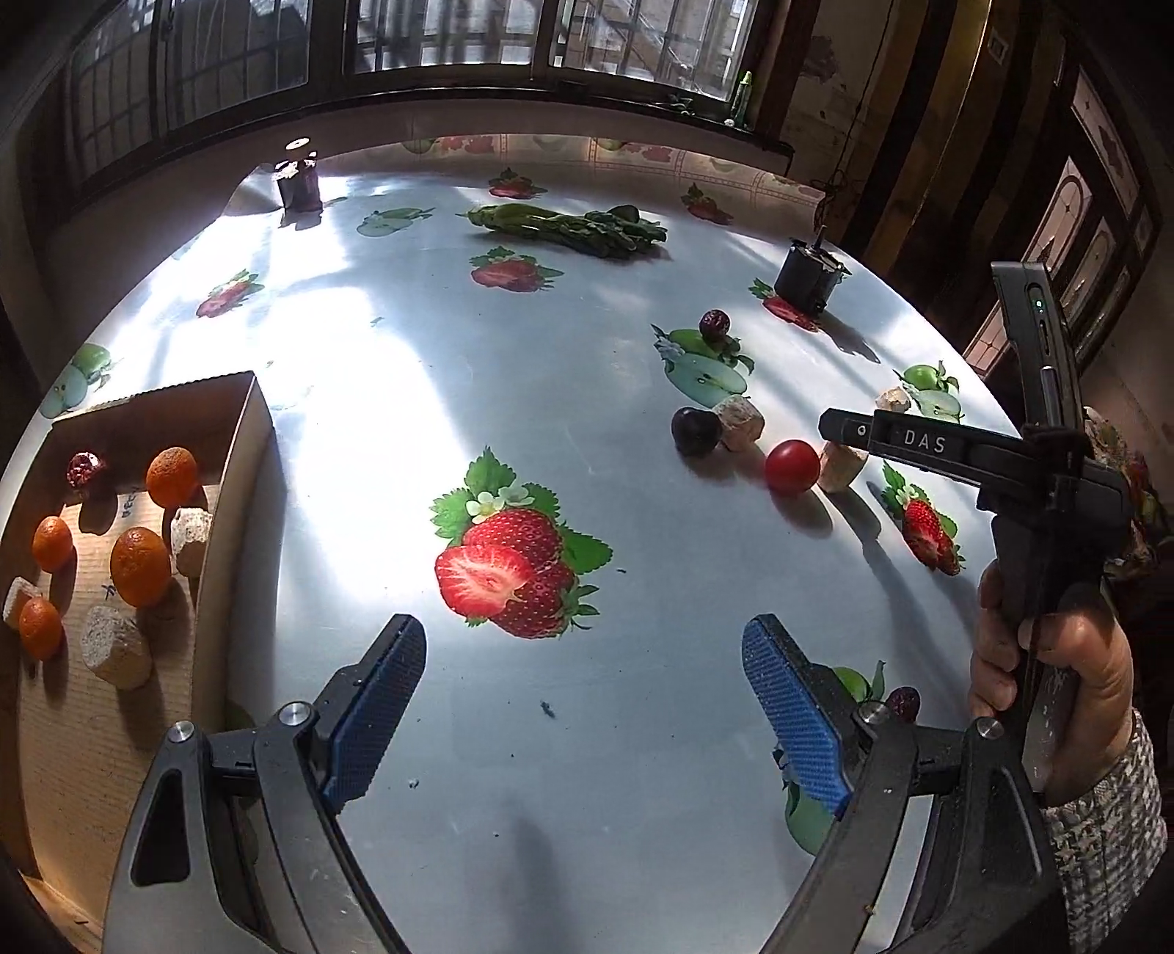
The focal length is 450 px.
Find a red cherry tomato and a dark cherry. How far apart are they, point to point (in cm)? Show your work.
Red cherry tomato: pixel (792, 465), depth ≈ 22.1 cm
Dark cherry: pixel (695, 428), depth ≈ 23.0 cm
Offset across the image ≈ 5.6 cm
Depth offset = 23.0 - 22.1 = 0.9 cm
Total distance = √(offset across the image² + depth offset²) = √(5.6² + 0.9²) = 5.7 cm
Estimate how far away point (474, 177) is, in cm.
48.7
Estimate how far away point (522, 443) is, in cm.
22.6
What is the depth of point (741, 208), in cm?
54.7
